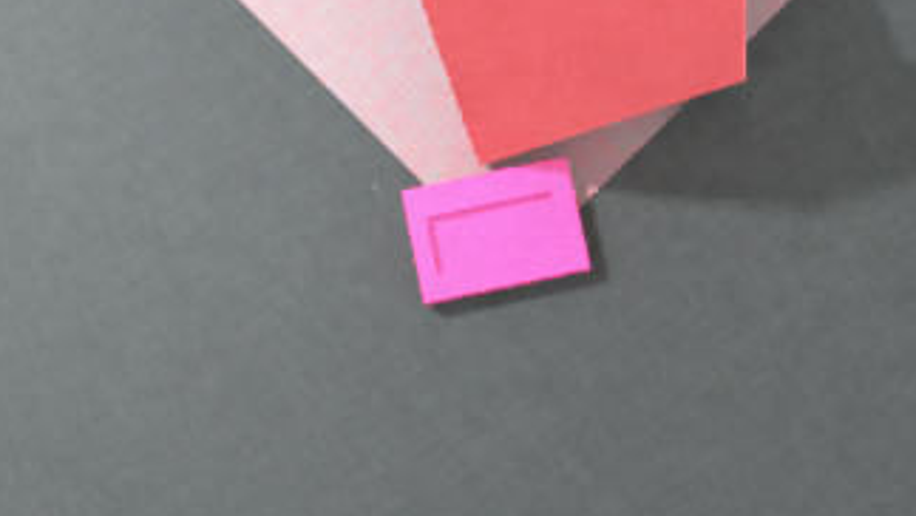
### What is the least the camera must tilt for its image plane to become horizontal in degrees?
roughly 8 deg

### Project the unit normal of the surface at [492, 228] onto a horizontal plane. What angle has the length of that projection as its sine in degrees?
roughly 0 deg

